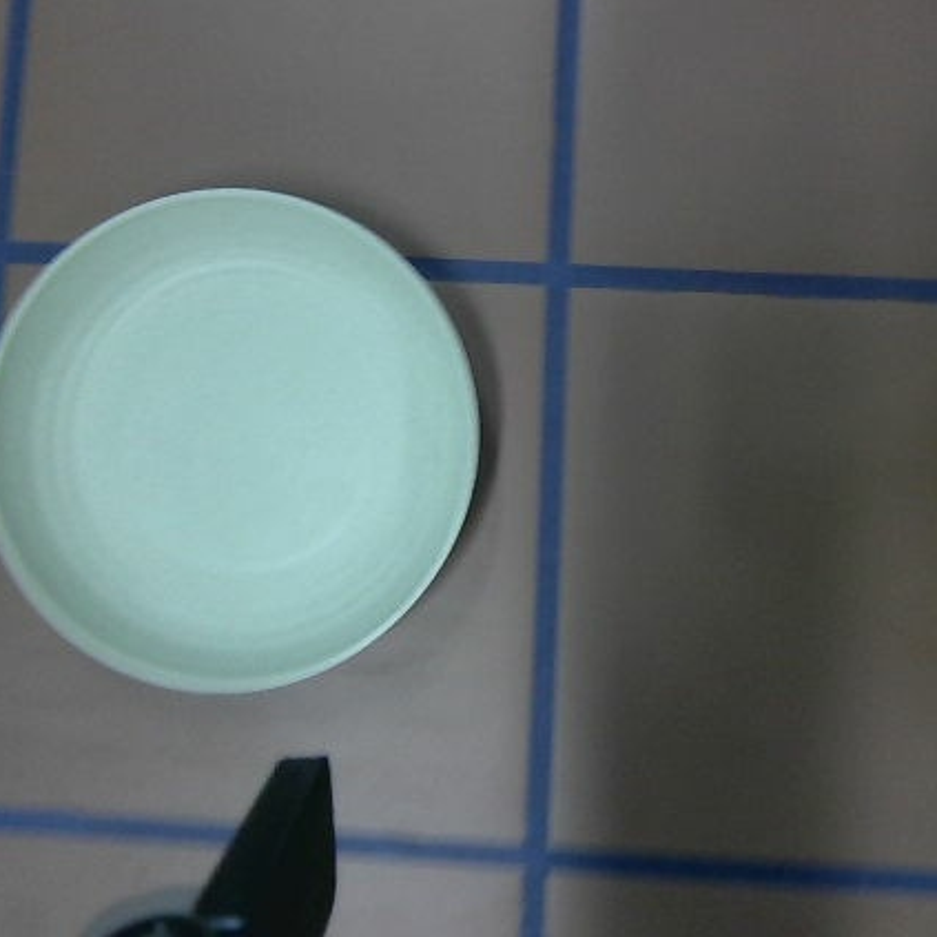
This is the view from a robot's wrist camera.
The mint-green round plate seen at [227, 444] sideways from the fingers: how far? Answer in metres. 0.152 meters to the left
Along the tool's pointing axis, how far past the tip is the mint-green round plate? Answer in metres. 0.271 meters
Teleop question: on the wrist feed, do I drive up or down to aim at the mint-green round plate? up
